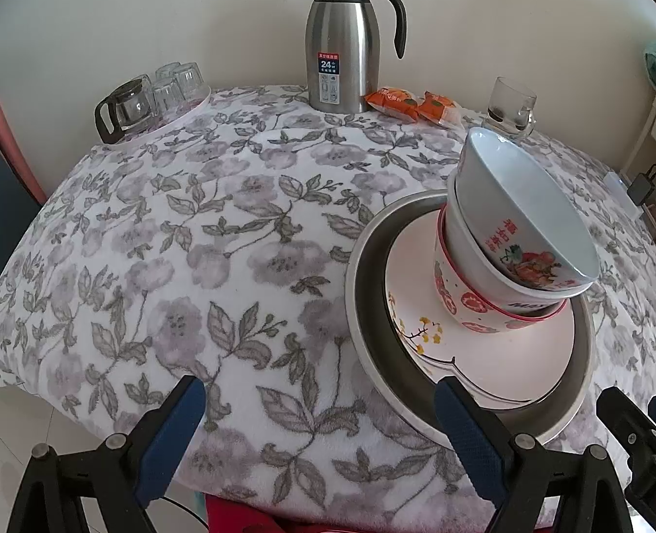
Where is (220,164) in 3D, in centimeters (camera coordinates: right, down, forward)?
(-15.3, -15.0, 39.7)

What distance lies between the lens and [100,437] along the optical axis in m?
0.188

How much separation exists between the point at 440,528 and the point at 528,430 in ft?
0.342

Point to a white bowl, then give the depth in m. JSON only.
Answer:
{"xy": [475, 249], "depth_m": 0.148}

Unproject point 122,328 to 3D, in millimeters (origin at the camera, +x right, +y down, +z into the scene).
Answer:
(-217, 60, 257)

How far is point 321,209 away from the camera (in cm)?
34.3

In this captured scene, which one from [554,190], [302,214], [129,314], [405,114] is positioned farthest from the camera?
[405,114]

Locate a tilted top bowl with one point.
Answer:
[524, 210]

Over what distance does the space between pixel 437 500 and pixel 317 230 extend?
285mm

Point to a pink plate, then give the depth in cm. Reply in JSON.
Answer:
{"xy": [504, 361], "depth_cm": 19.6}

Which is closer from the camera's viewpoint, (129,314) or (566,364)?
(566,364)

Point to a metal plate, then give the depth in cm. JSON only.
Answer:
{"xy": [368, 313], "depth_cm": 20.0}

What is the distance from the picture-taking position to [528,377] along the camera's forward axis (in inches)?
7.02

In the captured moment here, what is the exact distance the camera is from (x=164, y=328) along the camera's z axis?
0.849 feet

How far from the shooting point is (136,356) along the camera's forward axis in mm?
240

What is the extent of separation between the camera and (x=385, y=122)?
1.545 feet

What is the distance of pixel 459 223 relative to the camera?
0.512 ft

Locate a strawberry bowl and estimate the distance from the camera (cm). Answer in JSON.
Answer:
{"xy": [465, 303], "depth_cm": 17.9}

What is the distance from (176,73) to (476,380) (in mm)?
720

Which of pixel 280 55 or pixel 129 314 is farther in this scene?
pixel 280 55

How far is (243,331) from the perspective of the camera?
0.848 ft

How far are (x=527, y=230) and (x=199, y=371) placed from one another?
26.1 cm
